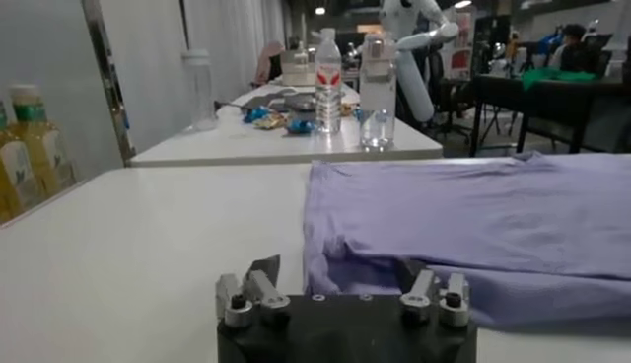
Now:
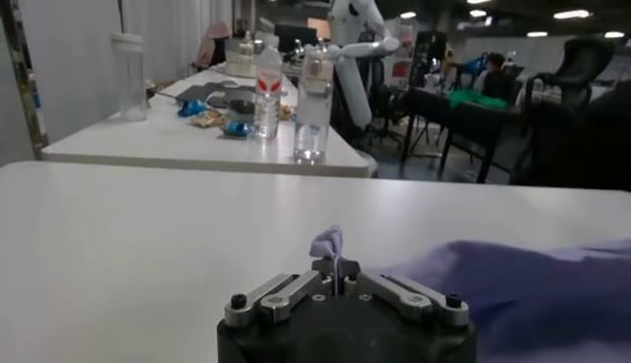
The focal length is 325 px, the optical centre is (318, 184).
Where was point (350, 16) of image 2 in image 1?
[403, 8]
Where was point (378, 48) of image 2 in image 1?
[435, 37]
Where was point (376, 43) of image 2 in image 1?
[433, 32]
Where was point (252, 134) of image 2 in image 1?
[316, 130]
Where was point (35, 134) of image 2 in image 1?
[125, 150]
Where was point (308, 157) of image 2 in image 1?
[375, 144]
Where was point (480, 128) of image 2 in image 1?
[563, 108]
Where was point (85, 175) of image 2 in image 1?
[166, 176]
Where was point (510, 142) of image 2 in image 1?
[604, 119]
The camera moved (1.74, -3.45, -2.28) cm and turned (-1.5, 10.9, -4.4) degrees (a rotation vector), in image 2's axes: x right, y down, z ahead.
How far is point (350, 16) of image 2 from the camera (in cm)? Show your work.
Match in image 1: (403, 8)
Lens distortion: small
With the camera's turn undone = (403, 8) rotated by (1.5, -10.9, 4.4) degrees = (353, 8)
Shift in y = 8 - 16 = -8 px, too small to triangulate
Estimated depth ~ 193.4 cm
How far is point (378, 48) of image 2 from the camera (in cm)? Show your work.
Match in image 1: (435, 37)
Lens distortion: small
With the camera's turn undone = (435, 37) rotated by (1.5, -10.9, 4.4) degrees = (380, 41)
Shift in y = 41 - 48 = -7 px, too small to triangulate
Estimated depth ~ 190.5 cm
